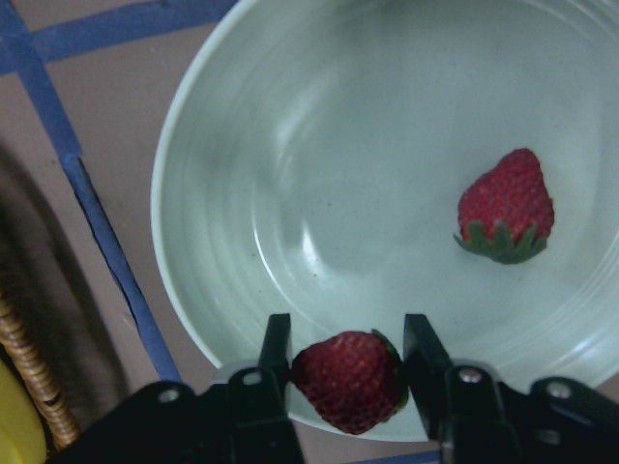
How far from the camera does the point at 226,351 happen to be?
0.581 feet

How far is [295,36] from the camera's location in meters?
0.13

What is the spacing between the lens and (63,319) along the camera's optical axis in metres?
0.20

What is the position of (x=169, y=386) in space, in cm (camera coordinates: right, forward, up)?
(-3.4, 10.4, -3.6)

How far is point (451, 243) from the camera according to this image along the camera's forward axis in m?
0.17

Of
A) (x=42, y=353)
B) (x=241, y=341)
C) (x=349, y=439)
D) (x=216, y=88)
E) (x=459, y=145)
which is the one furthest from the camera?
(x=349, y=439)

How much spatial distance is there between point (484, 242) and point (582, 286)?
63 mm

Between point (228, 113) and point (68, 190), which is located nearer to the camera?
point (228, 113)

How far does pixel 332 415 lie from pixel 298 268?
5.7cm

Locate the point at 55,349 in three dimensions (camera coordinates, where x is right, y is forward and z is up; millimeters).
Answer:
(-118, 203, -54)

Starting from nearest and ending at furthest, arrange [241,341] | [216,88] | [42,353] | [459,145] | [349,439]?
[216,88]
[459,145]
[241,341]
[42,353]
[349,439]

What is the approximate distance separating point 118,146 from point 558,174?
0.16m

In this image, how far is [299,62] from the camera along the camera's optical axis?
138 mm

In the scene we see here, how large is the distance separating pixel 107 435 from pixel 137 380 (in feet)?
0.44

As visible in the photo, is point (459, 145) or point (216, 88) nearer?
point (216, 88)

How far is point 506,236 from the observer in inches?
5.71

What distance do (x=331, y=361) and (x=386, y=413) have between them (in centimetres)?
2.4

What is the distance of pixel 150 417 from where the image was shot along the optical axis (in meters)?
0.10

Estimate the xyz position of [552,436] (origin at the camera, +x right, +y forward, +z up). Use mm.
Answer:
(51, 97, -45)

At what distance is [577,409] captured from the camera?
9.7cm

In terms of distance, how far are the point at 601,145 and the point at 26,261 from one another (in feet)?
0.72

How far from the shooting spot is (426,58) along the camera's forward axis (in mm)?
142

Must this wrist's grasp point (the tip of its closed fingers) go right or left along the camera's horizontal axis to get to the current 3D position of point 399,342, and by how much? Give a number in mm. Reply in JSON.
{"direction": "right", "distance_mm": 24}

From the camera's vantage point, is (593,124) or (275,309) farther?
(275,309)

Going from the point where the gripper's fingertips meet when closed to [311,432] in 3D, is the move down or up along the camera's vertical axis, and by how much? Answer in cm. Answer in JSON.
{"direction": "down", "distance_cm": 6.7}

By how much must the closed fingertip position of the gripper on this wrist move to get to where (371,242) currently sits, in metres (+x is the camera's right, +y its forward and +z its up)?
(0.009, 0.014, 0.034)

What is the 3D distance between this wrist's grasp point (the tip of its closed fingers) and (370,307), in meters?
0.03
